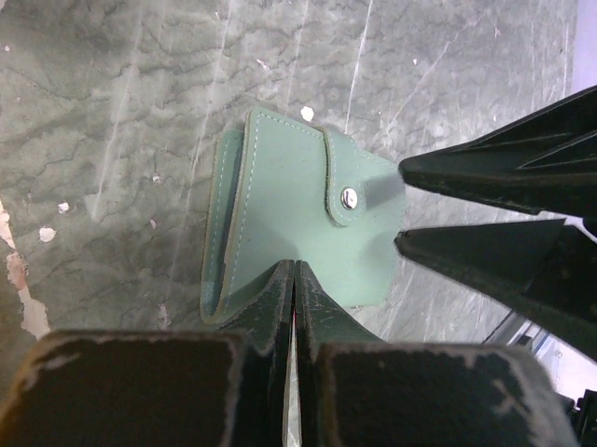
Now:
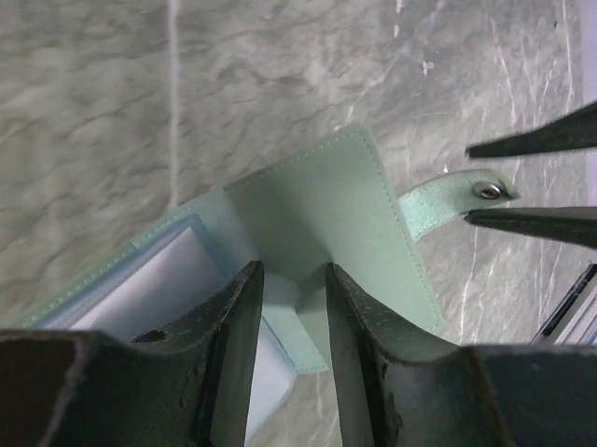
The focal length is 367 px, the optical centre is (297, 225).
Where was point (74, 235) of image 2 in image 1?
[314, 21]
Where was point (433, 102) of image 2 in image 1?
[495, 62]
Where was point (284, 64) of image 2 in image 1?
out of view
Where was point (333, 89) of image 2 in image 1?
[451, 14]
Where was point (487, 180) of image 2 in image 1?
moved
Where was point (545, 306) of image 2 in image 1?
hidden
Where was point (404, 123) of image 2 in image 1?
[480, 66]
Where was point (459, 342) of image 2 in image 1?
hidden
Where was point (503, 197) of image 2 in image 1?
moved
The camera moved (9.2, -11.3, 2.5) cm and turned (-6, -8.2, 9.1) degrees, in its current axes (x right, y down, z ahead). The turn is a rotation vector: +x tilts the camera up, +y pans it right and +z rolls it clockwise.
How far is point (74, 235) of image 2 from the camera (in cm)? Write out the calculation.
Match in image 1: (314, 21)
Lens distortion: small
Corrected for the turn = (314, 21) rotated by (6, 8.2, -9.1) degrees = (332, -40)
Disparity in y = -40 - 235 = -275 px
Pixels from centre = -40 - 225 = -265 px
Depth = (focal length * move down - pixels from centre * move ahead) / disparity = (367 * (-11.3) - (-265) * 2.5) / (-275) = (-4147.1 - (-662.5)) / (-275) = -3484.6 / (-275) = 12.7 cm
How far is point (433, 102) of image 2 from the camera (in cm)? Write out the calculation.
Match in image 1: (495, 62)
Lens distortion: small
Corrected for the turn = (495, 62) rotated by (6, 8.2, -9.1) degrees = (547, -44)
Disparity in y = -44 - 102 = -146 px
Pixels from centre = -44 - 225 = -269 px
Depth = (focal length * move down - pixels from centre * move ahead) / disparity = (367 * (-11.3) - (-269) * 2.5) / (-146) = (-4147.1 - (-672.5)) / (-146) = -3474.6 / (-146) = 23.8 cm
